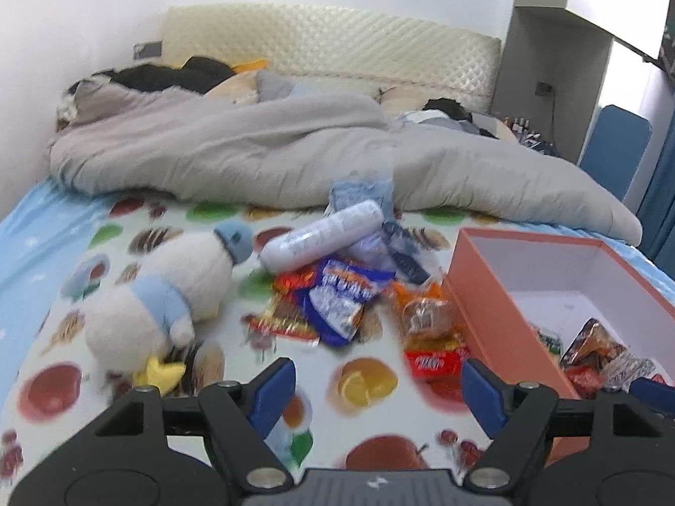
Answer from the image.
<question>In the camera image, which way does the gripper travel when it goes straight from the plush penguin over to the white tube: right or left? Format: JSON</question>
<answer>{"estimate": "right"}</answer>
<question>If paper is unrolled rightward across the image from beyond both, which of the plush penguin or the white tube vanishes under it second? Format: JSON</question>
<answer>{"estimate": "the white tube"}</answer>
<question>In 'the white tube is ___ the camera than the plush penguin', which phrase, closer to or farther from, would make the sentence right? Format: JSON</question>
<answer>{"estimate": "farther from"}</answer>
